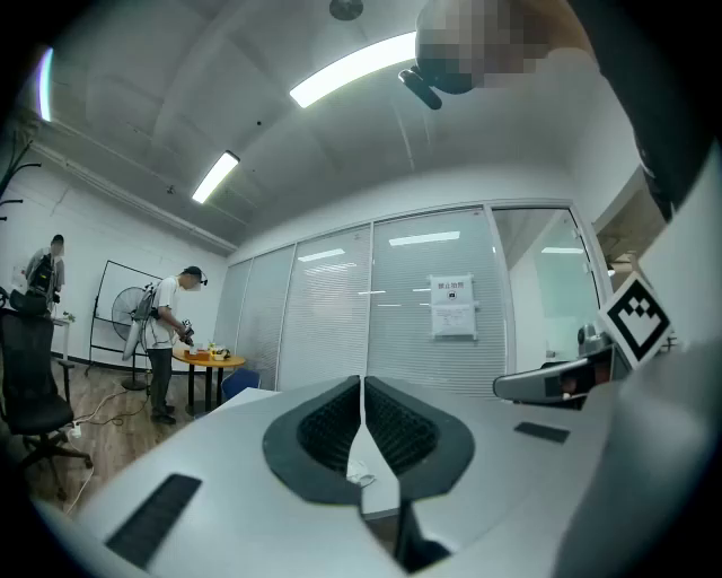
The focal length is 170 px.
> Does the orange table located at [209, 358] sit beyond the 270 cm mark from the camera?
no
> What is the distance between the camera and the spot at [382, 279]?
~155 cm
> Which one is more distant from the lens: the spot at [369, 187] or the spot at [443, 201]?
the spot at [369, 187]
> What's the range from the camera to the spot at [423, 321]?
~130 cm
